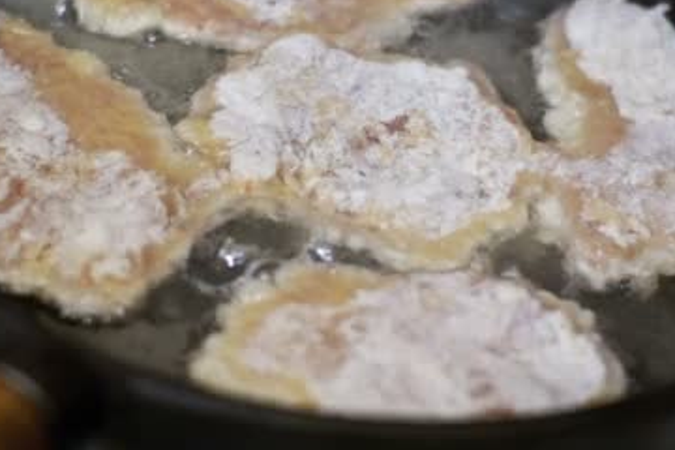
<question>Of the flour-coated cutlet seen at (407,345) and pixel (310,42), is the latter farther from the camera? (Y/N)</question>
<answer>Y</answer>
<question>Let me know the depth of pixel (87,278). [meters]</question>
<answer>0.45 meters</answer>
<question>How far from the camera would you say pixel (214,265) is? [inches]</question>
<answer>18 inches</answer>
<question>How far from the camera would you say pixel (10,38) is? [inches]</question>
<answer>20 inches</answer>
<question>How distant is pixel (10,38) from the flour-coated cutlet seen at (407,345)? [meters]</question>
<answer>0.14 meters</answer>
